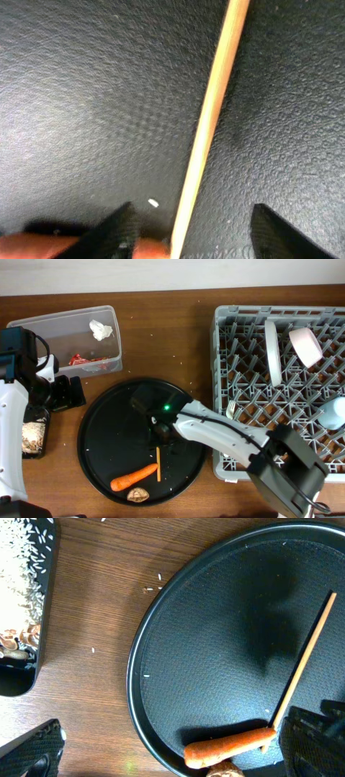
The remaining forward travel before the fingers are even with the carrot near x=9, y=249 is 3.5 cm.
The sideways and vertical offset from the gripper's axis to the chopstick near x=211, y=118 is 0.9 cm right and 2.9 cm up.
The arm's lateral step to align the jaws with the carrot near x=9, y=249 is 12.4 cm left.
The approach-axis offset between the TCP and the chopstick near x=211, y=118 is 3.3 cm.
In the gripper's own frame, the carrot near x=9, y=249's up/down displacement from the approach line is 6.7 cm down.
